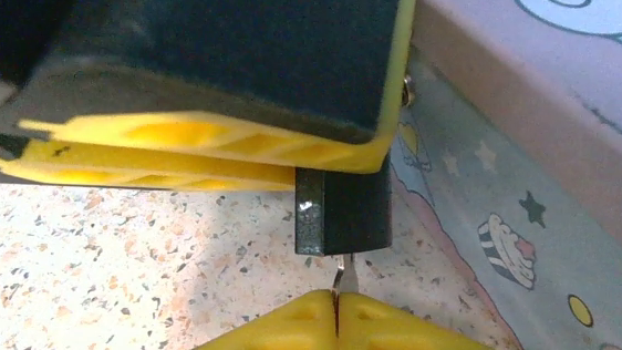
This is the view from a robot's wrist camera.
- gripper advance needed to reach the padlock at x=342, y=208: 0.006 m
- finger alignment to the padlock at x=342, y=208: 0.001 m right, then 0.024 m up
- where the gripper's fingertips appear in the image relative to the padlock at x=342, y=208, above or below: below
